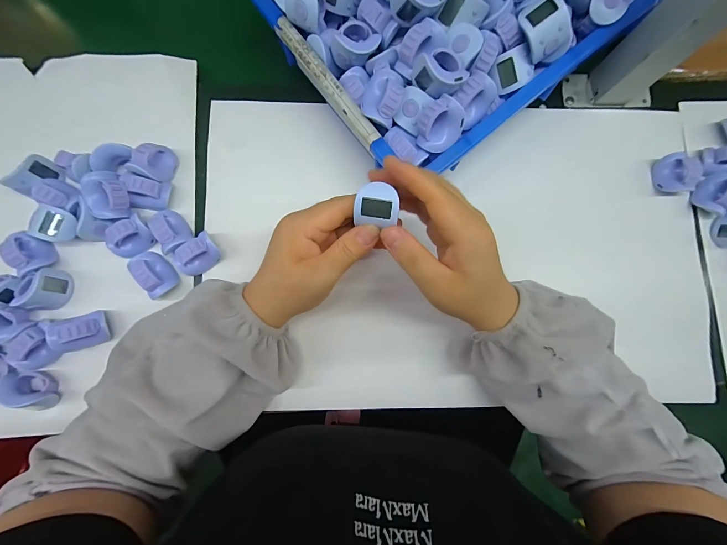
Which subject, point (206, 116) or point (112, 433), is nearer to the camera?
point (112, 433)

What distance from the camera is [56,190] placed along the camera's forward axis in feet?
0.906

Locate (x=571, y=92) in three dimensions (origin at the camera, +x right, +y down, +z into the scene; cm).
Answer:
(22.9, -19.9, 33.8)

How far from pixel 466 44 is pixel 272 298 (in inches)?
9.78

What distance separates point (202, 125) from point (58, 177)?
0.144 meters

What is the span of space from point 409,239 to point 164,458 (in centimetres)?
23.6

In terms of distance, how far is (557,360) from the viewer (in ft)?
0.701

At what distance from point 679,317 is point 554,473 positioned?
22.1 cm

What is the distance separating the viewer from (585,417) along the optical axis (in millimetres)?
227

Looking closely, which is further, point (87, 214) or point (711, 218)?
point (711, 218)

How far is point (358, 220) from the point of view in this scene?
216 mm

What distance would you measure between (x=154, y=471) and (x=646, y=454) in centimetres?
36.0

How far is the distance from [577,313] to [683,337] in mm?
207

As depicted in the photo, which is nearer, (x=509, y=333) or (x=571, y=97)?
(x=509, y=333)

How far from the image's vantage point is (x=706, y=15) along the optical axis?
0.238m

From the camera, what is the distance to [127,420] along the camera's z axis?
0.216 meters

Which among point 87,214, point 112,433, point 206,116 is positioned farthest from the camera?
point 206,116

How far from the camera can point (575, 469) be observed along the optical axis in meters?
0.254

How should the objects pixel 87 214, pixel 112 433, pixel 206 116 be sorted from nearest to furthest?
pixel 112 433 < pixel 87 214 < pixel 206 116

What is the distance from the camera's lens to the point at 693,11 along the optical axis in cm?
24.1

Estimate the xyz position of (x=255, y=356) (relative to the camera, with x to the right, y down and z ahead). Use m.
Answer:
(-0.079, 0.061, 0.225)

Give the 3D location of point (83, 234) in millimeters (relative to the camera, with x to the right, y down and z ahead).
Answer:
(-258, -35, 283)

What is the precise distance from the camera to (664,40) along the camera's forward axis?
10.30 inches
